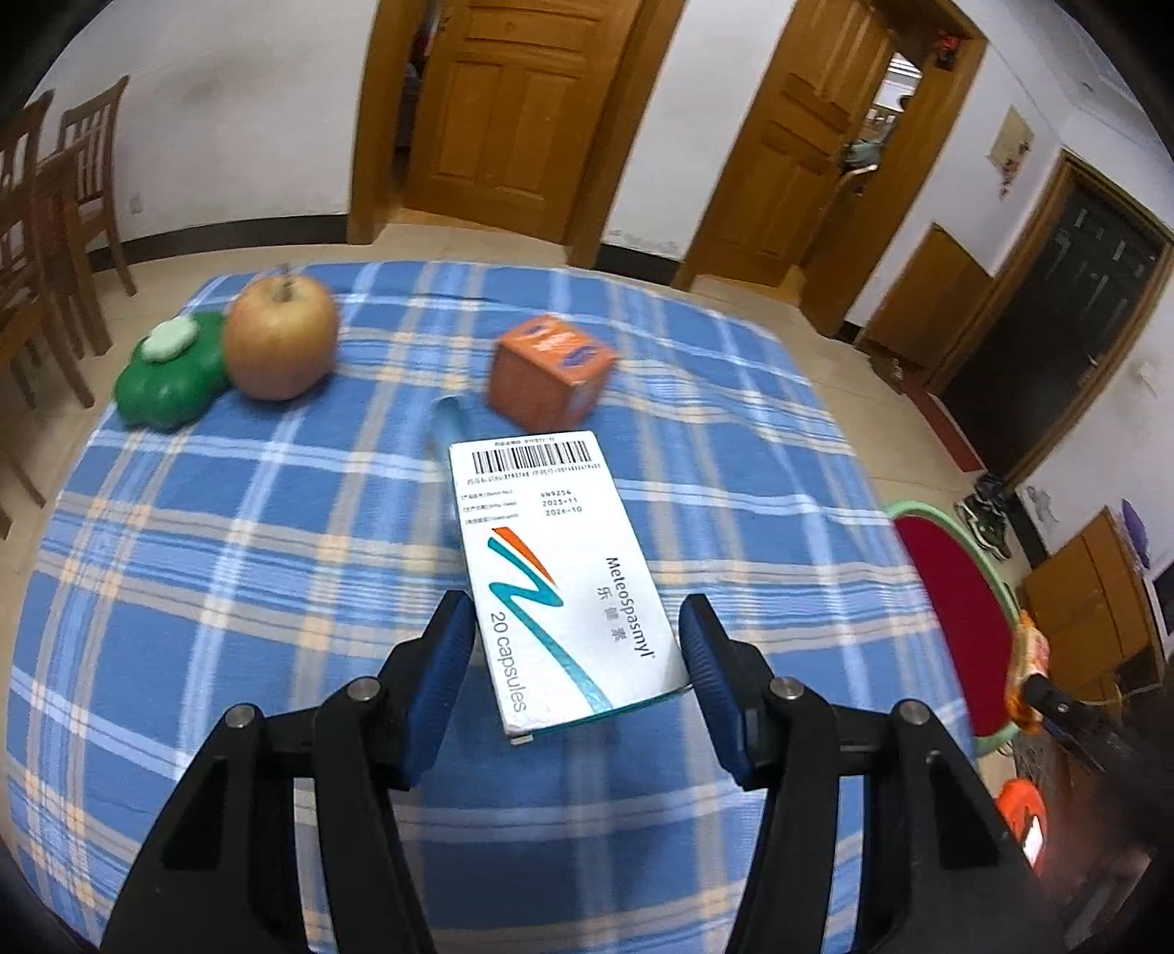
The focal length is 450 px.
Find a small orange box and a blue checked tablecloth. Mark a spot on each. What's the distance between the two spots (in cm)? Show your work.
Small orange box: at (551, 375), depth ≈ 20.7 cm
Blue checked tablecloth: at (221, 588), depth ≈ 13.9 cm
Gap across the image ≈ 16.4 cm
Depth gap = 20.7 - 13.9 = 6.8 cm
Distance = √(gap across the image² + depth gap²) = √(16.4² + 6.8²) = 17.8 cm
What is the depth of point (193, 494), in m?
0.156
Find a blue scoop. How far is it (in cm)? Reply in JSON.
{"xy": [448, 419], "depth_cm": 20.0}
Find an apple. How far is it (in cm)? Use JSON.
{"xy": [279, 346], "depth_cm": 17.3}
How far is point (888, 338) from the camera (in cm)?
203.0
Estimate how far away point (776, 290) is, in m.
2.225
